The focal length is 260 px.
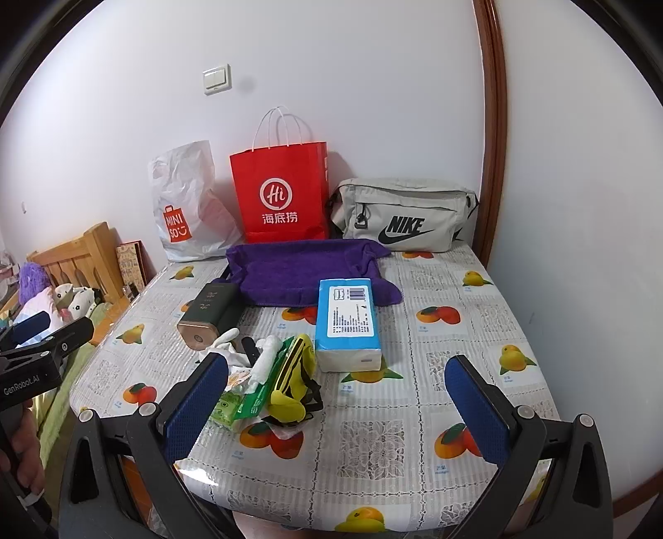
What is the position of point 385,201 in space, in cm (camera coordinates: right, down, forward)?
(11.7, -19.6, 59.5)

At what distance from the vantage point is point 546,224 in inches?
17.34

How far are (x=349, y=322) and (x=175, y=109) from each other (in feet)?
2.724

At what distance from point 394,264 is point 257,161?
42.3cm

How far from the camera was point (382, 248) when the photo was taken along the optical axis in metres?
0.618

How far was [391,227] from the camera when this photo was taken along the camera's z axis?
23.95 inches

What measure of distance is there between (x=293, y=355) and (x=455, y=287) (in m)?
0.389

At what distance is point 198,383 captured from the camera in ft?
0.263

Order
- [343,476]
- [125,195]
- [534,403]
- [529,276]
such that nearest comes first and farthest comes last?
[343,476] < [534,403] < [529,276] < [125,195]

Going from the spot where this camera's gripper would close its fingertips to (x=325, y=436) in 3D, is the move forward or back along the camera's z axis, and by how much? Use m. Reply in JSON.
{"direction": "forward", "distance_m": 0.145}

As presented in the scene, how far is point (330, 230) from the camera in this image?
705 mm

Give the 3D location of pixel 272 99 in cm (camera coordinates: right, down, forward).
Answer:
(-18.2, -51.2, 56.7)

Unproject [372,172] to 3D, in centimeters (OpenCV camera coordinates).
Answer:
(10.3, -31.7, 68.5)

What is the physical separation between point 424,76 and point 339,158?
0.362 metres

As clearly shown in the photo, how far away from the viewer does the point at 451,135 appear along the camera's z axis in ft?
1.986

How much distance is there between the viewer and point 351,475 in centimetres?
23.0

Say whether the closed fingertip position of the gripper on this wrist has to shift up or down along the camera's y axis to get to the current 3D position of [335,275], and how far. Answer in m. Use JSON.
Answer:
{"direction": "up", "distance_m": 0.052}

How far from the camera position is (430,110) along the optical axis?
1.870 ft

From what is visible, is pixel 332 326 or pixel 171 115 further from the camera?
pixel 171 115

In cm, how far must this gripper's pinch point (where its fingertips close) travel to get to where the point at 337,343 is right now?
20.9

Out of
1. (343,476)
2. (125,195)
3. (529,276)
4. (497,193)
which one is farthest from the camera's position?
(125,195)

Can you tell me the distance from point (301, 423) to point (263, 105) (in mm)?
757

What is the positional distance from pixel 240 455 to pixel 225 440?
0.032m

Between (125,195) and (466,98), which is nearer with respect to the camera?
(466,98)

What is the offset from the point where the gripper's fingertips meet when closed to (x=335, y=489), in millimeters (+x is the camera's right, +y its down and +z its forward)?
(-3, 196, 86)

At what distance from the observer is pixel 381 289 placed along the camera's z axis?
1.561ft

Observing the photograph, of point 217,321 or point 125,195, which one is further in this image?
point 125,195
